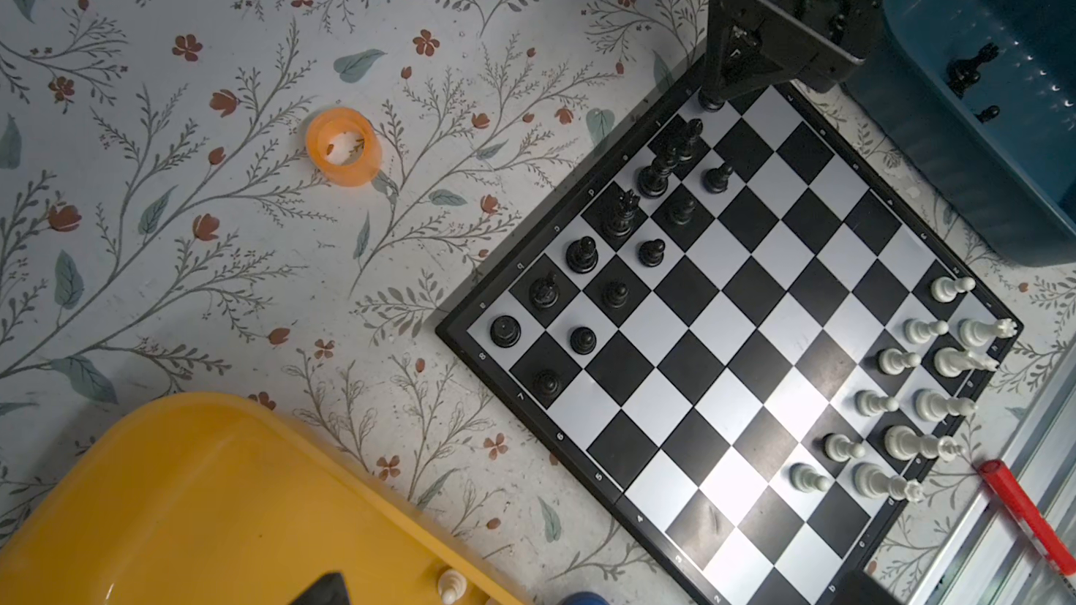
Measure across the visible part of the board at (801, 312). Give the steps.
Physical size ~ 27.8 cm
Opposite edges: (603, 504), (908, 209)
Size in pixels = sqrt((908 - 603)**2 + (504 - 209)**2) = 424 px
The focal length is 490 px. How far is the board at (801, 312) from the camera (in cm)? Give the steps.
Depth = focal length * physical size / size in pixels = 490 * 27.8 / 424 = 32.1 cm
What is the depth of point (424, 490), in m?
0.290
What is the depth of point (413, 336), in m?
0.300
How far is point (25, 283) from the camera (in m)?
0.275
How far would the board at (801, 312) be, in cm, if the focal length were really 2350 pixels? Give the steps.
Depth = focal length * physical size / size in pixels = 2350 * 27.8 / 424 = 154.1 cm
